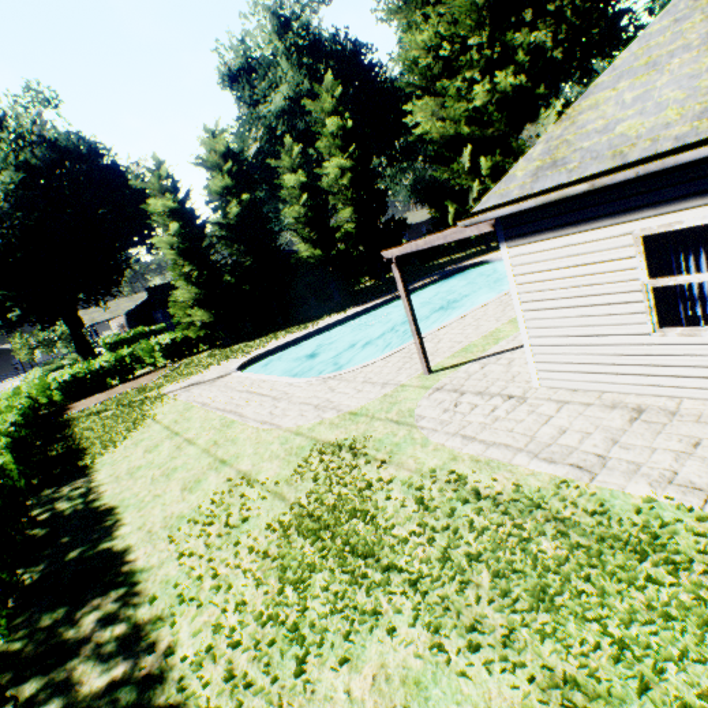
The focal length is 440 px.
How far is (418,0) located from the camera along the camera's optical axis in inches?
1215

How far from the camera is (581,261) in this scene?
6.68 metres

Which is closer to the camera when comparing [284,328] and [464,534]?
[464,534]

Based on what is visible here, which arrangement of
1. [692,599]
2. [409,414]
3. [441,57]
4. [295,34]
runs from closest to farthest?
[692,599] < [409,414] < [441,57] < [295,34]

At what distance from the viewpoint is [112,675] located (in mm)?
4812

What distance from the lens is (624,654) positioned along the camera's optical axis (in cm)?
332

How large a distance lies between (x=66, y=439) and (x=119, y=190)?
116 ft

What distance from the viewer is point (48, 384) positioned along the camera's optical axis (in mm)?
25642

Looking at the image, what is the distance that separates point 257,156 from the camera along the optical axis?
4024 centimetres

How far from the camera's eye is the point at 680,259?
603 cm

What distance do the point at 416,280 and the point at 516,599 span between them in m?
28.3

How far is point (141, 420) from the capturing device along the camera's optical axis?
1557cm

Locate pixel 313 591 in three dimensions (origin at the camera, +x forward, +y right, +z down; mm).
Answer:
(5051, -461, 2694)

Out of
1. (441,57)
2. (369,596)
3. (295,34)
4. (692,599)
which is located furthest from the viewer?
(295,34)

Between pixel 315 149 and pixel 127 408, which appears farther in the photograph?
pixel 315 149

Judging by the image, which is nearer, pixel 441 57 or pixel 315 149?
pixel 441 57

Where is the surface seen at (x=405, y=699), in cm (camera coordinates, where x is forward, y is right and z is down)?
(358, 42, 277)

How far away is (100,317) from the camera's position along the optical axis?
187 ft

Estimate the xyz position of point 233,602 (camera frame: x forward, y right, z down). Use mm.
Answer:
(5300, -1425, 2949)

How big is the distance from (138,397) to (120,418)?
148 inches

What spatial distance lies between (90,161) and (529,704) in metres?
49.0

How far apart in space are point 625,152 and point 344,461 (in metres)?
6.30

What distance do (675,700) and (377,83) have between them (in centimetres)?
5598
